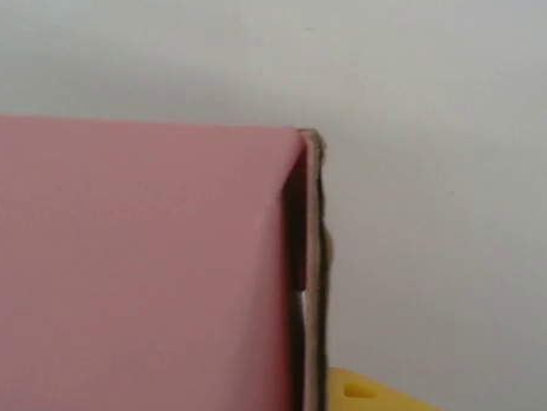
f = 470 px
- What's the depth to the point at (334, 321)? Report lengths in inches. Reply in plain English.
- In this image, the depth of the point at (334, 321) is roughly 8.6 inches.
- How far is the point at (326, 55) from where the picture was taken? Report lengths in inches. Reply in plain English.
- In this image, the depth of the point at (326, 55) is roughly 11.2 inches.
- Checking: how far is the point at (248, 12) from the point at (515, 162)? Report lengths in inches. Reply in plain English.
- Straight-line distance, the point at (248, 12) to the point at (515, 162): 7.2 inches.
